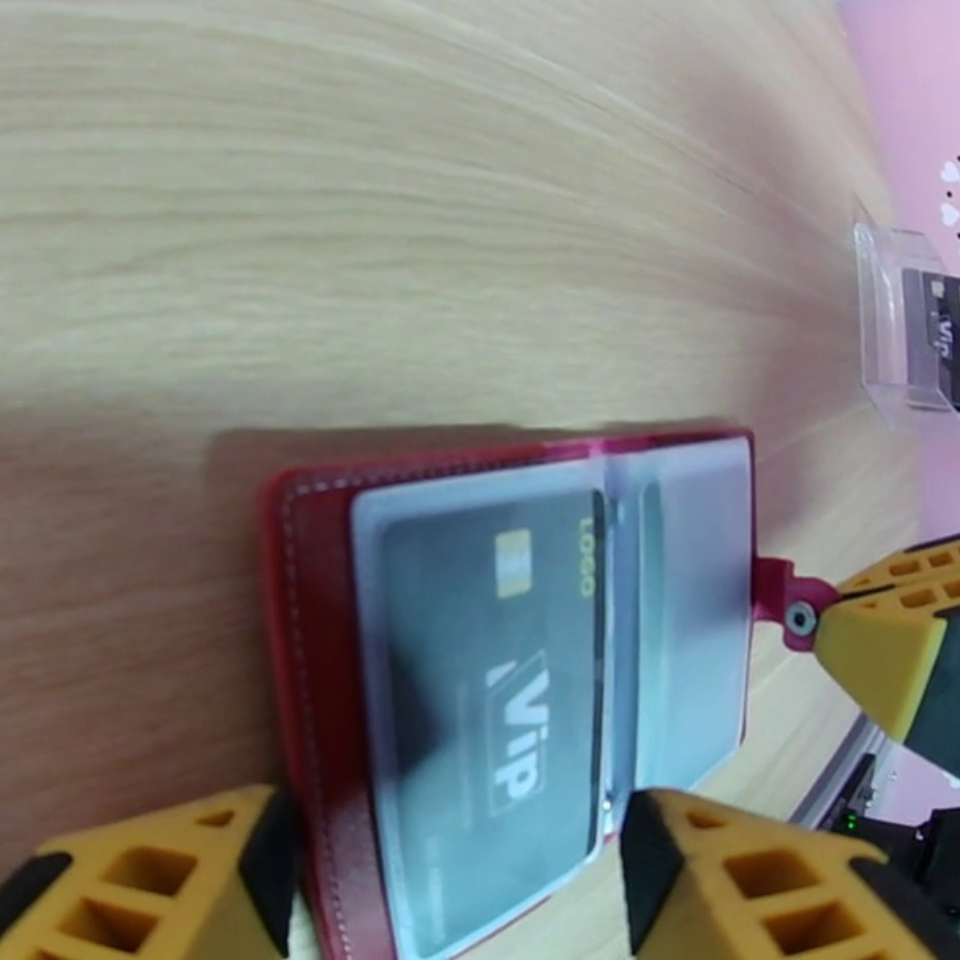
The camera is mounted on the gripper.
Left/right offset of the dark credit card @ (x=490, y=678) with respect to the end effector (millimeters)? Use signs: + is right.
+5

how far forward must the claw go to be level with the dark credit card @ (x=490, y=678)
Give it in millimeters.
25

